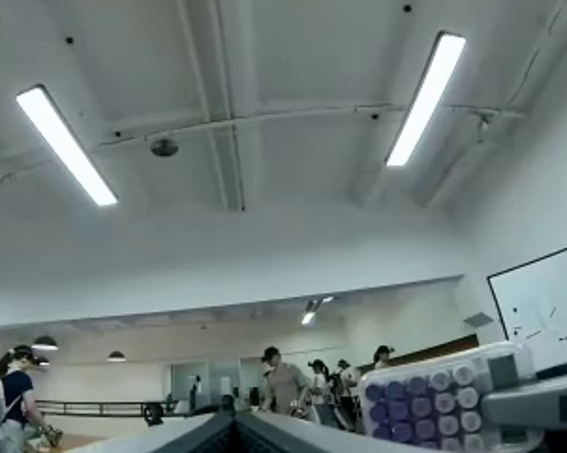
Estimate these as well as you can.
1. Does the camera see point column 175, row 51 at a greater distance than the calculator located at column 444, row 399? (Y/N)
Y
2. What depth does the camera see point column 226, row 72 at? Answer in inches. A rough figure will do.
81 in
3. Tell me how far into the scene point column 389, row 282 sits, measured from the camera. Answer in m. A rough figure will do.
3.20 m
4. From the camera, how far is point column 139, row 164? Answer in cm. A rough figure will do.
289 cm
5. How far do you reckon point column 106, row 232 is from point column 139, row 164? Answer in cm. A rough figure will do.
115 cm
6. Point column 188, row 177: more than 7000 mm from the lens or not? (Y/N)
N
